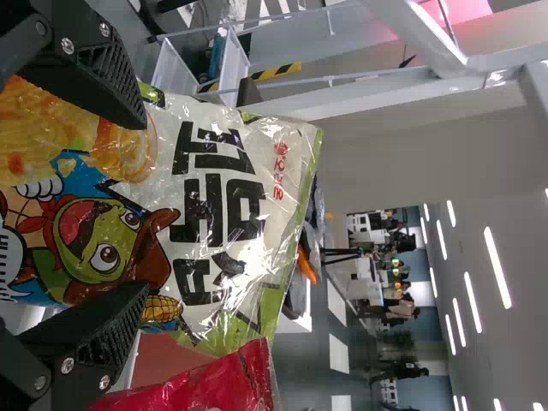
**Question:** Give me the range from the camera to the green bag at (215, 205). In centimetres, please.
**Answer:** Approximately 19.1cm

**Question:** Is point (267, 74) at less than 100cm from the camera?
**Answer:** No

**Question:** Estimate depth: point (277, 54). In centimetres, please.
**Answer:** Approximately 226.4cm

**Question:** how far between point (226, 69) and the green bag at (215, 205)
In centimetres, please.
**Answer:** Approximately 176.9cm

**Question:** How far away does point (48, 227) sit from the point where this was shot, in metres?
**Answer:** Approximately 0.163m

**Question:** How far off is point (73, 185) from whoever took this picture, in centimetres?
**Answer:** Approximately 16.9cm

